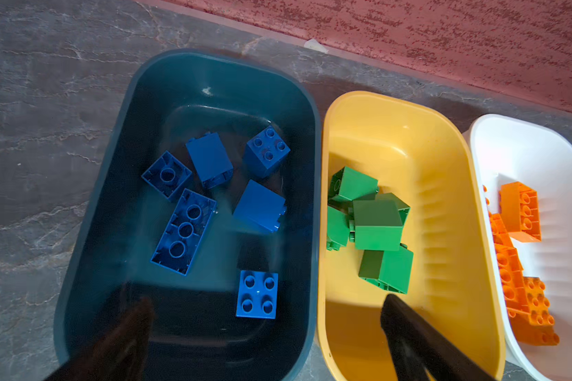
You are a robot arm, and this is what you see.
The green brick at (378, 224) is the goal; which way does the white container at (519, 151) move relative to the camera: farther or closer?
closer
To put the blue brick at (180, 240) where the white container at (519, 151) is, should it go right or left in the photo?
right
To put the green lego at (385, 269) where the white container at (519, 151) is, should it go right or left in the photo?
right
If the gripper moves to the left, does it get farther from the green brick at (378, 224)? Return a boolean.
true
Moving the gripper 6.6cm ahead, are its fingertips carried past the green lego at (385, 269)? Return a boolean.
false
Would the gripper fingertips overshoot the blue brick at (180, 240) given a forward move of 8cm? Return a boolean.
false
Image-space vertical direction needed to move the green brick at (378, 224) onto the white container at (519, 151): up or down?
up
